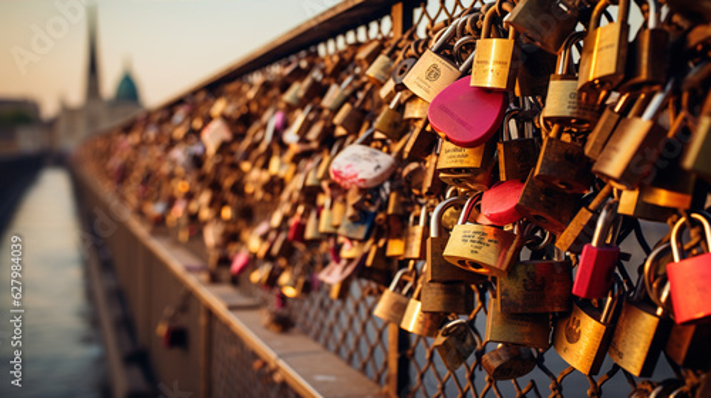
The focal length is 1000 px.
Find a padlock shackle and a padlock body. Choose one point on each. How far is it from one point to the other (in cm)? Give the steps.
Padlock shackle: at (605, 223), depth ≈ 56.4 cm
Padlock body: at (479, 249), depth ≈ 60.9 cm
Offset across the image ≈ 6.7 cm
Depth offset = 60.9 − 56.4 = 4.5 cm
Total distance = √(offset across the image² + depth offset²) = √(6.7² + 4.5²) = 8.1 cm
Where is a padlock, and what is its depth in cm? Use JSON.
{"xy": [642, 326], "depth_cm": 54.5}
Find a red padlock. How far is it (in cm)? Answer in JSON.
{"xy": [599, 257], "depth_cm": 55.8}
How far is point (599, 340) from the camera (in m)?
0.571
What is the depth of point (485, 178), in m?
0.647
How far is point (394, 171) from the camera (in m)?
0.802
